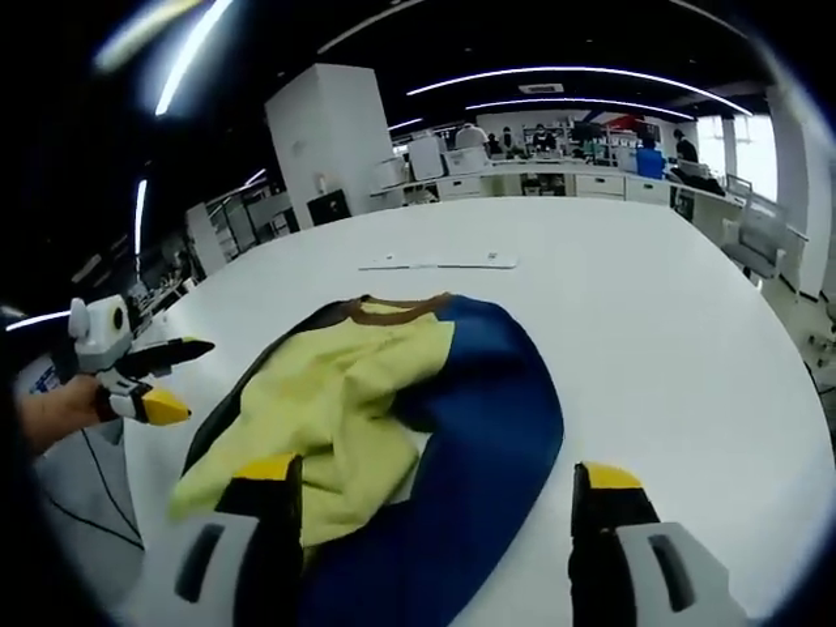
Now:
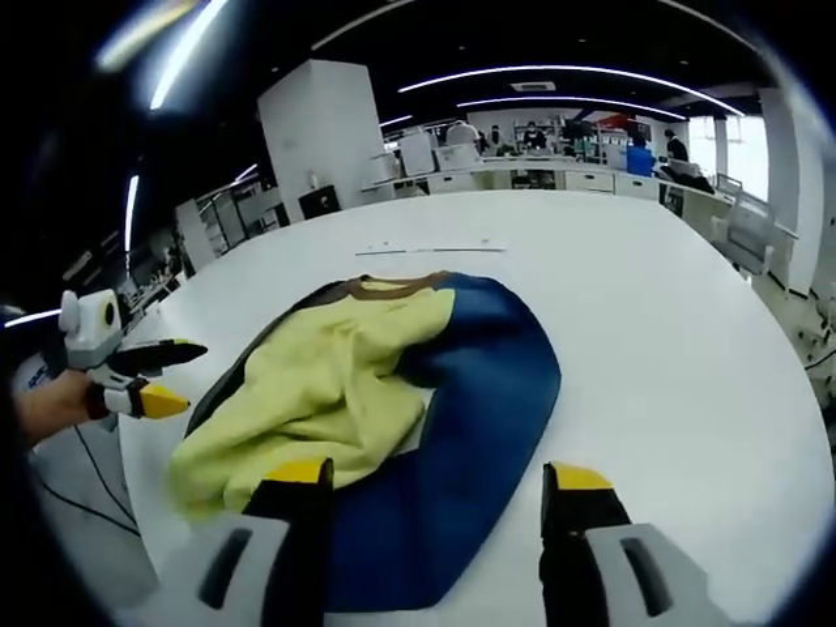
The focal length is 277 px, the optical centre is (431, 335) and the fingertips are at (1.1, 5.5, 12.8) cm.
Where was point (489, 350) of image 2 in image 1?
[489, 390]
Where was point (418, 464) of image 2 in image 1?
[409, 518]
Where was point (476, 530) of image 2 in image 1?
[463, 588]
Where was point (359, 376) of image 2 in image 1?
[350, 422]
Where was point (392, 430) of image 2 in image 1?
[382, 481]
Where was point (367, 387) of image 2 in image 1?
[358, 433]
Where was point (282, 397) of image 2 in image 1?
[275, 435]
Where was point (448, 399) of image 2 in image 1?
[444, 445]
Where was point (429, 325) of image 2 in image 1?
[426, 362]
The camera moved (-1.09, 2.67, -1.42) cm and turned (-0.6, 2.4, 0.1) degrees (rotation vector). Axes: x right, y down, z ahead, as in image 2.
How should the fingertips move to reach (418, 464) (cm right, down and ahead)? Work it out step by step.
In image 1: (409, 518)
Lens distortion: too large to triangulate
Estimated depth ~ 13.9 cm
Right of the camera ~ -0.7 cm
Down from the camera ~ 7.0 cm
From the fingertips = (right, down, depth) - fingertips = (-0.7, 7.0, 13.9) - (1.1, 5.5, 12.8) = (-1.8, 1.5, 1.1) cm
Would closing now pinch that exact spot? maybe
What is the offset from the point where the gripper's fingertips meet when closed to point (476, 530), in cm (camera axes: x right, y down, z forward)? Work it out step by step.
In image 1: (463, 588)
Lens distortion: too large to triangulate
Estimated depth ~ 10.6 cm
Right of the camera ~ 2.1 cm
Down from the camera ~ 9.2 cm
From the fingertips = (right, down, depth) - fingertips = (2.1, 9.2, 10.6) - (1.1, 5.5, 12.8) = (1.0, 3.7, -2.2) cm
Would closing now pinch that exact spot? no
